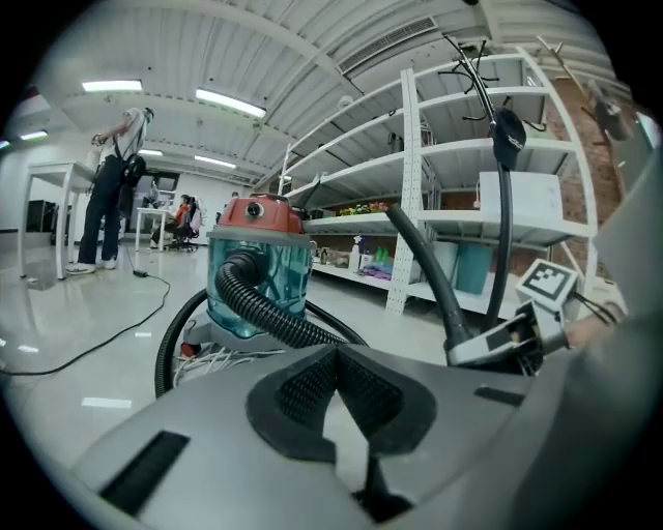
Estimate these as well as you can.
lens-to-pixel [440, 208] distance: 1.20m
pixel [294, 128] distance from lens: 2.77m
pixel [422, 299] vs pixel [305, 125] nearer: pixel [422, 299]
depth order pixel [325, 159] vs pixel [423, 189] - farther: pixel [325, 159]
pixel [422, 299] distance from pixel [325, 159]: 1.88m
